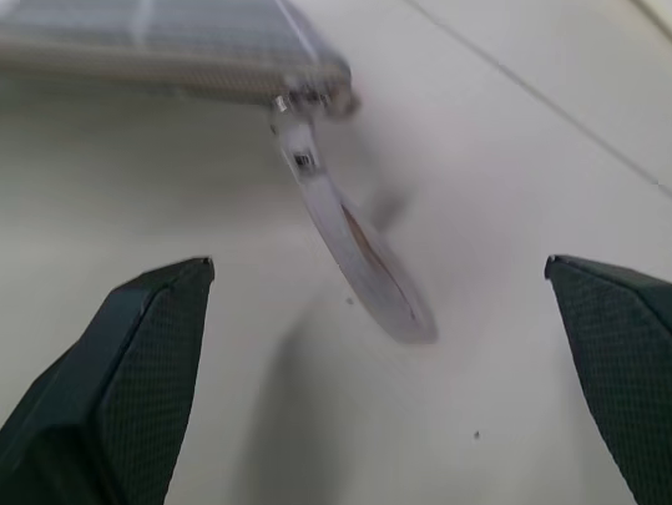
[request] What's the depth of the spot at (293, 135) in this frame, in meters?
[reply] The depth is 0.109 meters.
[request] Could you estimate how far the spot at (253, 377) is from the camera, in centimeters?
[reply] 11.5 centimeters, roughly.
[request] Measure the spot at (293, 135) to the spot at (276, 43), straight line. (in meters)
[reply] Estimated: 0.023 meters.
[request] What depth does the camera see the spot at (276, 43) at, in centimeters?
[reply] 11.2 centimeters from the camera.
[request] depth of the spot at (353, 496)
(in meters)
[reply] Estimated at 0.106 meters.
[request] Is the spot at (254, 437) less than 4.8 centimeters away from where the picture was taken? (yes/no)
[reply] no
